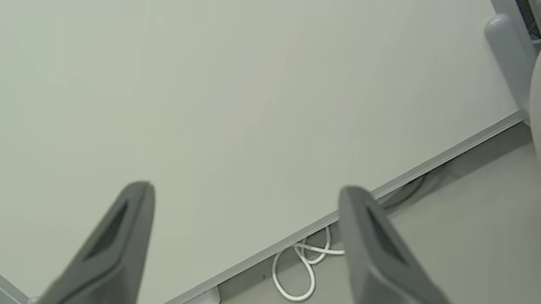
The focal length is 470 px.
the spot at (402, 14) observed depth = 672 mm
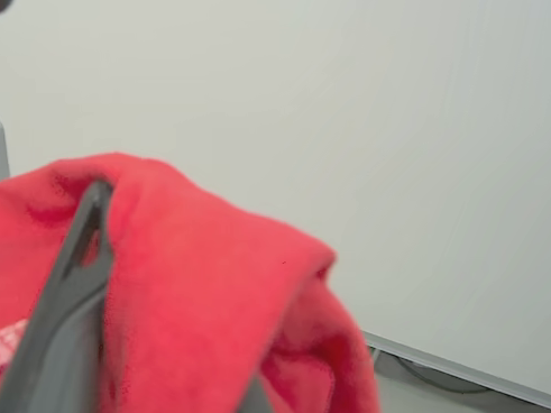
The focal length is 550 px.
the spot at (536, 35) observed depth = 540 mm
